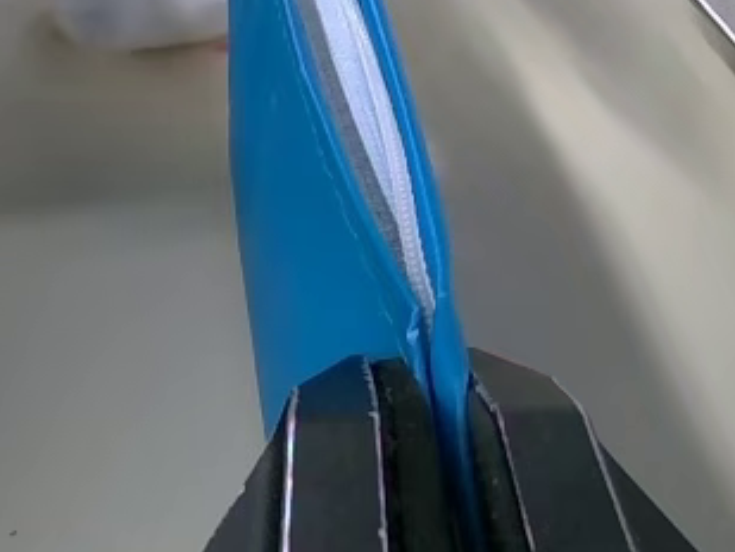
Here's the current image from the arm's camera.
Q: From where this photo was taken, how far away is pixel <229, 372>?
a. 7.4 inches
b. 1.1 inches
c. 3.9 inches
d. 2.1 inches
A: a.
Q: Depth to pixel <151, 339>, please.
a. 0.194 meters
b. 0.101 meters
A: a.
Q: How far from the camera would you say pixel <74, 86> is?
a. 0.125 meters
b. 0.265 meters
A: b.
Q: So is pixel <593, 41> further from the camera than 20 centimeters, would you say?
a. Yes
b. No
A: a.
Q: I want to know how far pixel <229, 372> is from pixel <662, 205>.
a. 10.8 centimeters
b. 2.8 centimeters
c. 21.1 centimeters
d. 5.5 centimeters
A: a.
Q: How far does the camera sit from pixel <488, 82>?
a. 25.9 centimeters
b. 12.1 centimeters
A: a.
